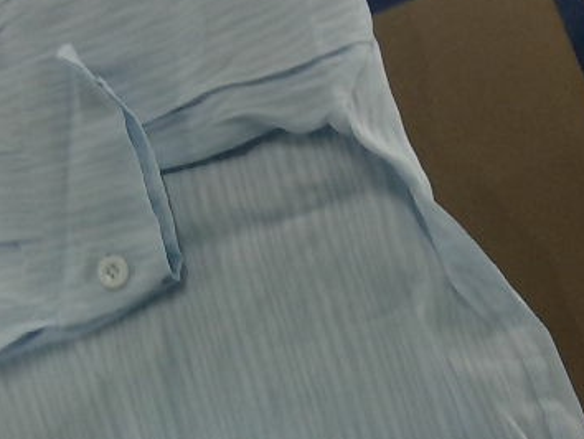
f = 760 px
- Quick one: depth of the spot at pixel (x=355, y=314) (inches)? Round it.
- Around 11in
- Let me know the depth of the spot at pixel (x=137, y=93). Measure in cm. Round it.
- Around 30cm
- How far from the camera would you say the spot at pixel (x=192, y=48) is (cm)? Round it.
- Around 30cm
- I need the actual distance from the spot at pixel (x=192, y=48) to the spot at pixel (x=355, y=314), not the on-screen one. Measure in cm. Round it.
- Around 12cm
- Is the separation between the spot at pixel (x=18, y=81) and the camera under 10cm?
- No
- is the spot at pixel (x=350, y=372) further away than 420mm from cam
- No
